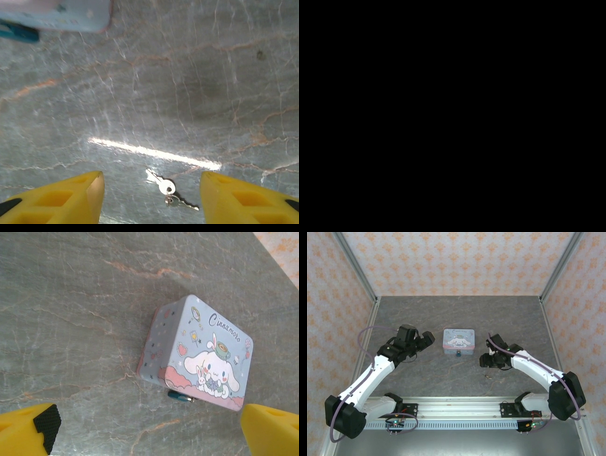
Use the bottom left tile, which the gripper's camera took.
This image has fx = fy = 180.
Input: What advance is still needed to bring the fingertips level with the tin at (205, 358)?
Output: 15.4 centimeters.
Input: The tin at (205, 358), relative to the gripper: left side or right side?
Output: Right.
